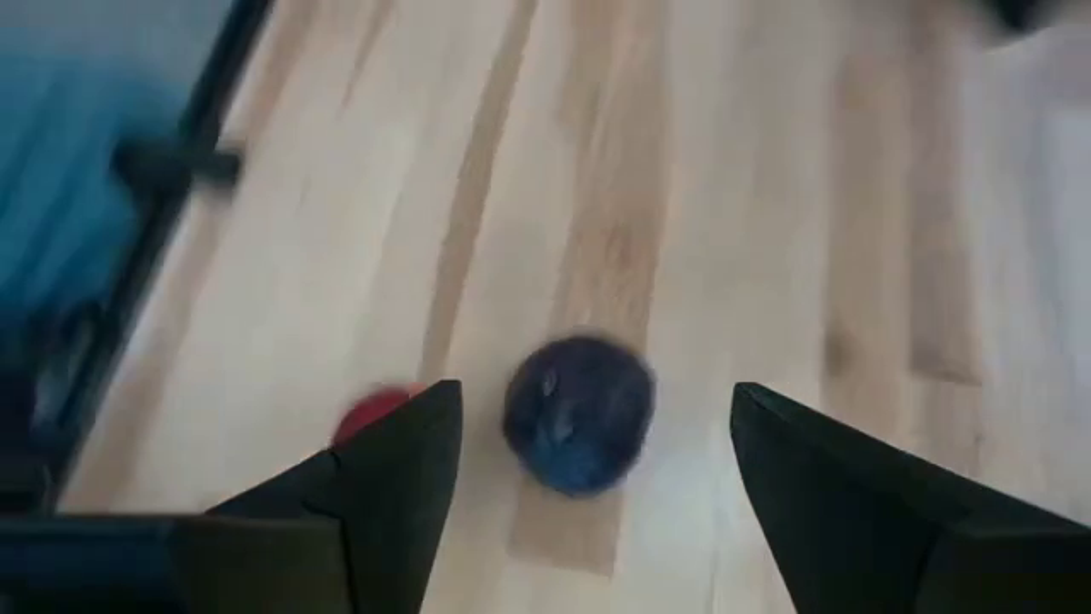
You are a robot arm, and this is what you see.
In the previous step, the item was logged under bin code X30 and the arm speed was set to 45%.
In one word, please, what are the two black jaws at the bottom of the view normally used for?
Gripping
Judging by the image, how wide do you think the dark purple fruit seen at x=580, y=415 is in inches?
To grasp the dark purple fruit seen at x=580, y=415, the gripper must open about 2.2 in.
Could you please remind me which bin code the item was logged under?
The item was logged under bin code X30.
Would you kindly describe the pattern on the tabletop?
It has lengthwise strips of pale and darker brown wood.
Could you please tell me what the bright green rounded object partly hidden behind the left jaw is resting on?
It's red, not green; a wooden surface.
